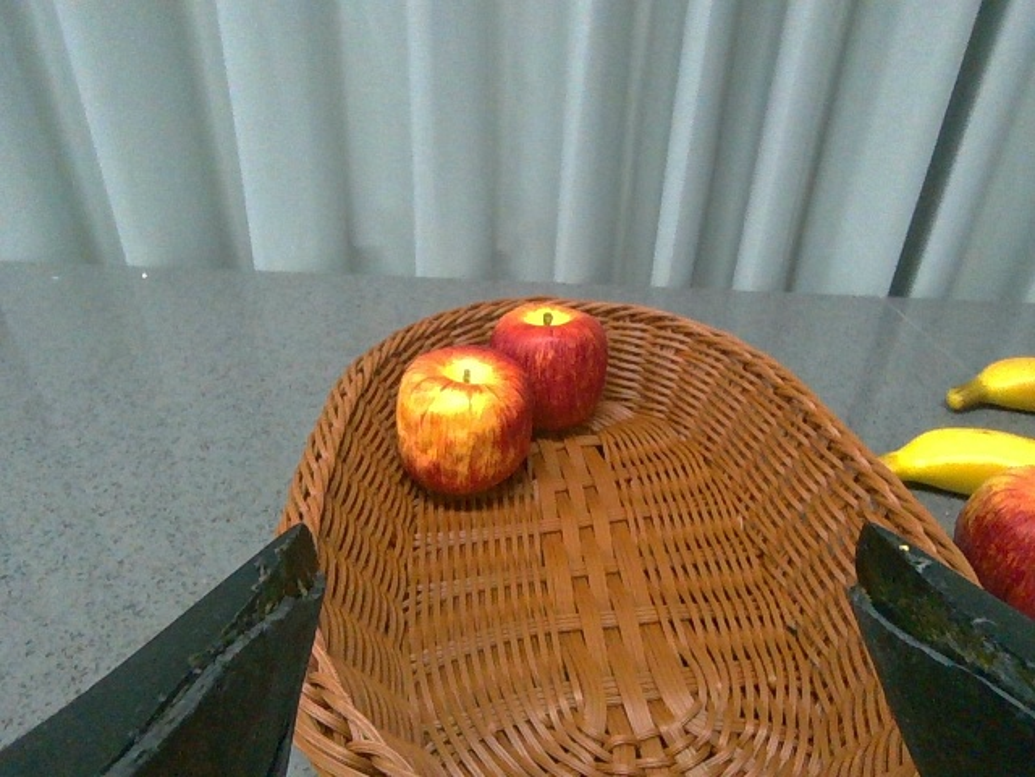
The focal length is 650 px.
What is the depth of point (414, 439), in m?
0.301
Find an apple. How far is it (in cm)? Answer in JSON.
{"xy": [555, 340], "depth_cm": 34.1}
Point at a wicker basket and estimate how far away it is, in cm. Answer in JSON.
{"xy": [631, 611], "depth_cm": 26.8}
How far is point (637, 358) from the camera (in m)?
0.405
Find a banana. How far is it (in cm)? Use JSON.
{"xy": [954, 460], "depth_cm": 35.3}
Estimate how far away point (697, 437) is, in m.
0.372
